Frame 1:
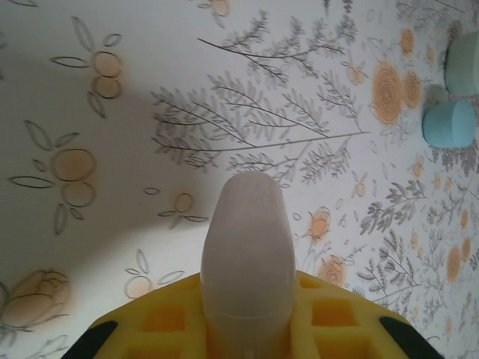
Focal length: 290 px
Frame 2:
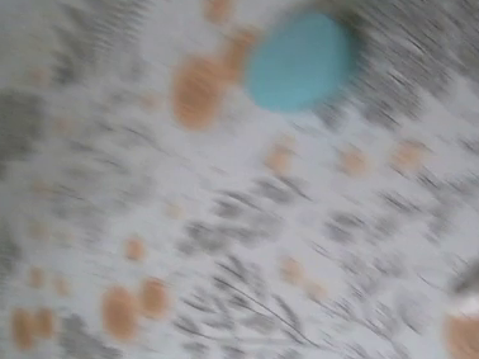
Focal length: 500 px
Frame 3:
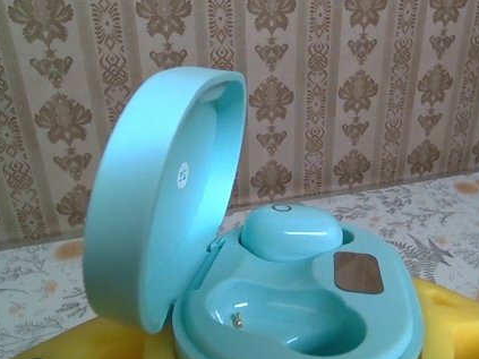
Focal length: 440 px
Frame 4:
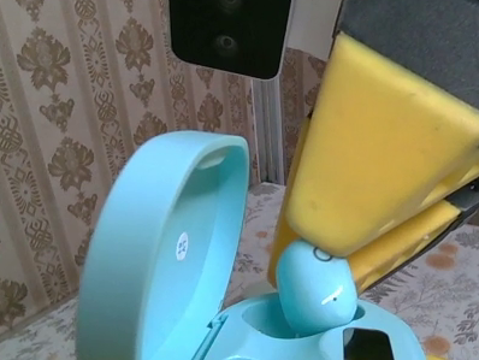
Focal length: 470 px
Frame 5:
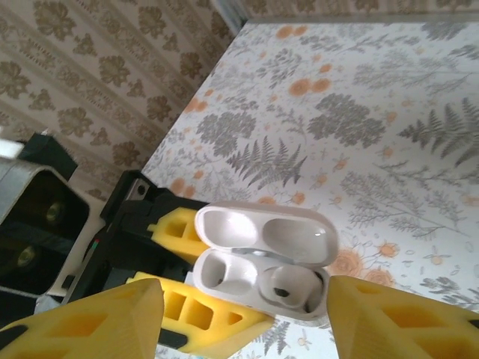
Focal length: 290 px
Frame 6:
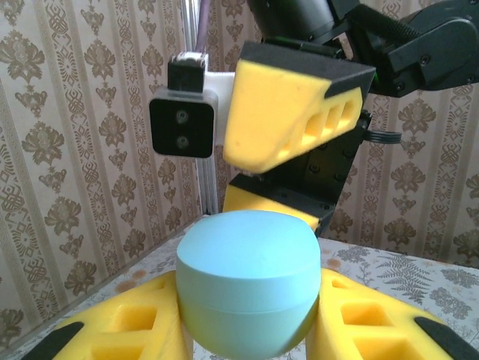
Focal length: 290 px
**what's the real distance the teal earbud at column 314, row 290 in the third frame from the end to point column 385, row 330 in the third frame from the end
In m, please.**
0.015 m.

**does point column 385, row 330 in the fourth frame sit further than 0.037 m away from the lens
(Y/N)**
Y.

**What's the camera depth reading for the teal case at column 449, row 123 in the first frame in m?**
0.238 m.

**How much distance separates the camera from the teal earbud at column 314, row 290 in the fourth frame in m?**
0.086 m.

